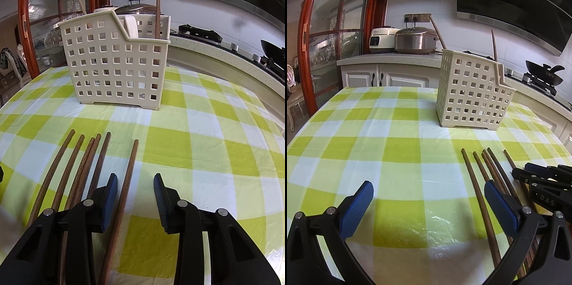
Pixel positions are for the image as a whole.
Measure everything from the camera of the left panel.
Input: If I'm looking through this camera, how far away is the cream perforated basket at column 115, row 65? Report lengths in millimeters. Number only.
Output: 155
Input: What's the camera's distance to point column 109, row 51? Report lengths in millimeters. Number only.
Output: 139
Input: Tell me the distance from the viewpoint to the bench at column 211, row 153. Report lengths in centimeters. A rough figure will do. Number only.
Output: 16
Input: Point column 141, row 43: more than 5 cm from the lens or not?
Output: yep
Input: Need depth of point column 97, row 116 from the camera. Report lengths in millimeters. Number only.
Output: 192
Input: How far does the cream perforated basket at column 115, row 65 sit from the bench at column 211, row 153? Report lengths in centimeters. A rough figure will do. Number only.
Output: 17
